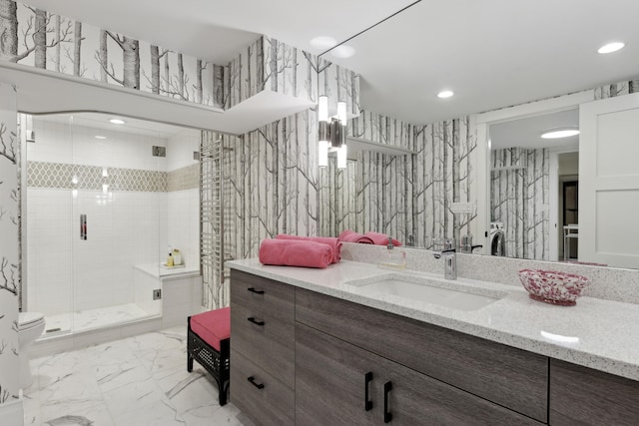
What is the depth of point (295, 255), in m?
1.67
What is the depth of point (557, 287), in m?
0.98
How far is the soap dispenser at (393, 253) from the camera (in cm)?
170.4
